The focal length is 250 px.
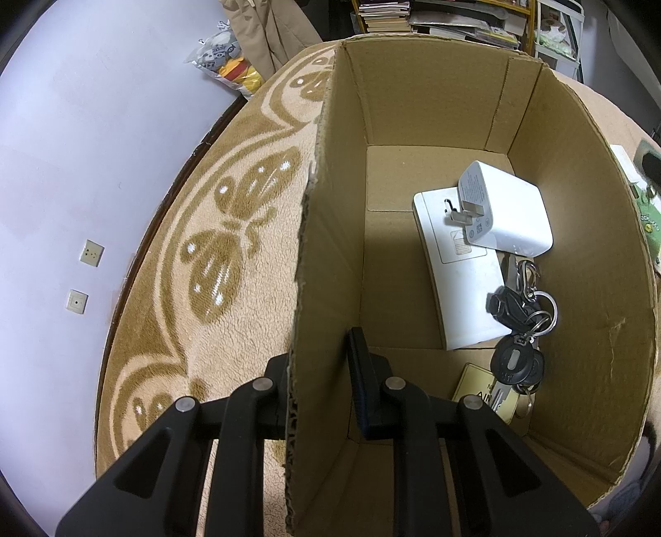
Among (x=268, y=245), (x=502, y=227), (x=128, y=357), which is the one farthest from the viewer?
(x=128, y=357)

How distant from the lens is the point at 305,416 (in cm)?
6.9

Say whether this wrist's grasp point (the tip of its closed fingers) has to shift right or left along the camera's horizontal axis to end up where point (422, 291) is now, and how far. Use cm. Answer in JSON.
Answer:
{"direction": "right", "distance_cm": 6.4}

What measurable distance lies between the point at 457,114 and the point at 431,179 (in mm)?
59

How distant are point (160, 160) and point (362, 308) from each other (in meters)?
1.052

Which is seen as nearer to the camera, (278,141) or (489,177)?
(489,177)

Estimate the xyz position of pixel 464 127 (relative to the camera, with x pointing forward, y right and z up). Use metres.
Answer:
(0.158, 0.110, 0.114)

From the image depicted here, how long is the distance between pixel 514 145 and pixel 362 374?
21.7cm

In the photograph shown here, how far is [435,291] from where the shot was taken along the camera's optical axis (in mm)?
150

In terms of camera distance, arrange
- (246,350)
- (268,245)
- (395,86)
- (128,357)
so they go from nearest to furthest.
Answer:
(395,86), (246,350), (268,245), (128,357)

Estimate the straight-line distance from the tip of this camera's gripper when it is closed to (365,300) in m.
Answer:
0.048

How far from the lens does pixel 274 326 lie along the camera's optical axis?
188mm

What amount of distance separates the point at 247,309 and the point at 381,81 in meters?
0.201

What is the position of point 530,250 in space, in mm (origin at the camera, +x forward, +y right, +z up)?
(126, 132, 13)

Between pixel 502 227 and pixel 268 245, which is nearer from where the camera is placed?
pixel 502 227

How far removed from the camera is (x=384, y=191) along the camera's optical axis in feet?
0.616

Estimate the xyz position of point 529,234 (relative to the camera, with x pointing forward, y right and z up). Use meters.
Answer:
(0.115, 0.120, 0.021)

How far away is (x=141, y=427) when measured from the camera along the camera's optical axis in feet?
0.654

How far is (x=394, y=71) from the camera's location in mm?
126

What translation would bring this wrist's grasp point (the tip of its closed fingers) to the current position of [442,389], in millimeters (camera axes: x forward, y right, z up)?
(7, 74, -41)

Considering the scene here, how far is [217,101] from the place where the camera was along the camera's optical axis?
89.0cm

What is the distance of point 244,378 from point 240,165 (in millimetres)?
231

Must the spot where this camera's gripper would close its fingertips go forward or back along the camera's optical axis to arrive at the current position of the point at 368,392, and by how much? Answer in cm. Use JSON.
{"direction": "back", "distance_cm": 5.6}

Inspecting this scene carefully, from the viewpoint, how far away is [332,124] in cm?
9.3

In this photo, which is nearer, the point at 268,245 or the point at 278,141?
the point at 268,245

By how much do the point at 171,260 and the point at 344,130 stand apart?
0.247 m

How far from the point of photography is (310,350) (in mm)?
76
